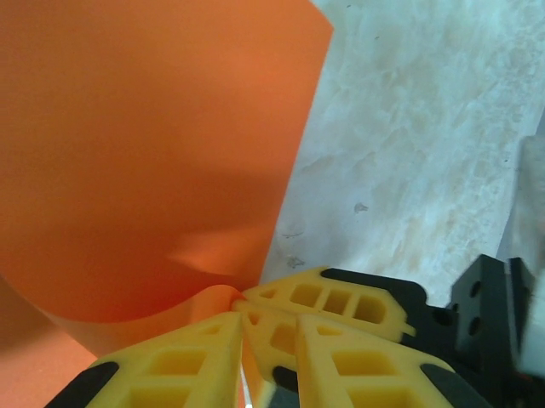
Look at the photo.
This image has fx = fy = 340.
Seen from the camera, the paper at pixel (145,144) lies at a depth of 94 mm.
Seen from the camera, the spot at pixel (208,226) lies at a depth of 117 mm.
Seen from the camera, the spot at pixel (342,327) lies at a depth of 80 mm.
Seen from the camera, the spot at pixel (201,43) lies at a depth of 95 mm.
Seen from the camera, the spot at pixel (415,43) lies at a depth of 176 mm.
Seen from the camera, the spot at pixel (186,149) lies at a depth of 103 mm.
